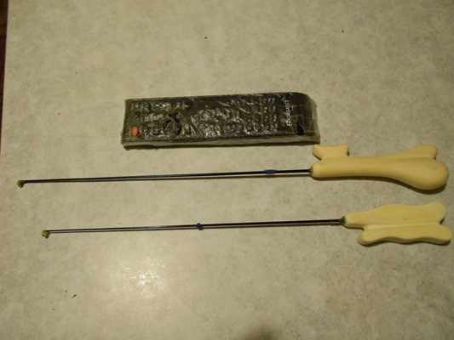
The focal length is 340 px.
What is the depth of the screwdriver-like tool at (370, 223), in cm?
32.4
